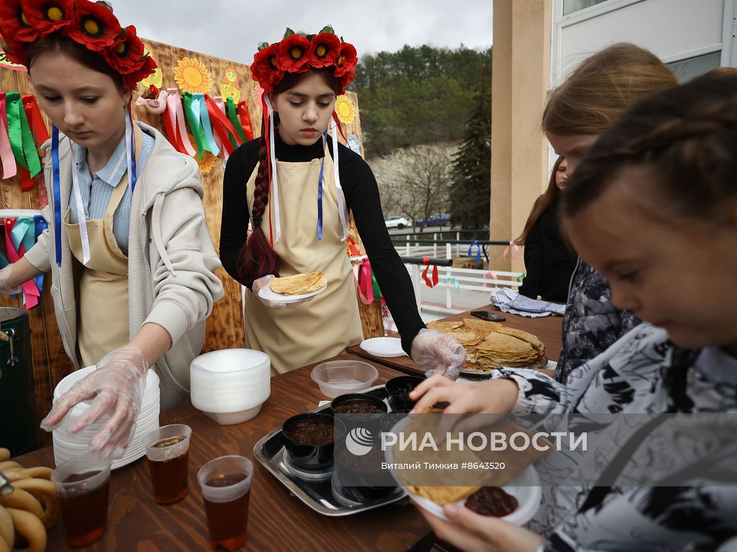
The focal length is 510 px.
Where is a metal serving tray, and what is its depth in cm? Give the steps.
Pixel: (315, 487)
Endpoints: (253, 449), (404, 503)
Span in pixels = √((404 - 253)² + (503 - 449)²) = 160 px
Actual span ≈ 20.8 cm
Depth = focal length × actual span / span in pixels = 510 × 20.8 / 160 = 66.3 cm
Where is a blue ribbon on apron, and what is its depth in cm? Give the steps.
Pixel: (56, 190)
Endpoints: (53, 124), (58, 265)
Span in pixels = √((58 - 53)² + (265 - 124)²) = 141 px
Actual span ≈ 28.3 cm
Depth = focal length × actual span / span in pixels = 510 × 28.3 / 141 = 102.4 cm
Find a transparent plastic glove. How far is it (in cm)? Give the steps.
Pixel: (107, 399)
Endpoints: (77, 432), (141, 351)
Span in pixels = √((141 - 77)² + (432 - 351)²) = 103 px
Actual span ≈ 13.1 cm
Depth = focal length × actual span / span in pixels = 510 × 13.1 / 103 = 64.9 cm
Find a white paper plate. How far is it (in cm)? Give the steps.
Pixel: (515, 489)
Endpoints: (386, 461), (540, 503)
Span in pixels = √((540 - 386)² + (503 - 461)²) = 160 px
Actual span ≈ 16.6 cm
Depth = focal length × actual span / span in pixels = 510 × 16.6 / 160 = 52.9 cm
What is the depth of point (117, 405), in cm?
63.7
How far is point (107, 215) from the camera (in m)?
0.964
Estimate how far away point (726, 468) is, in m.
0.412
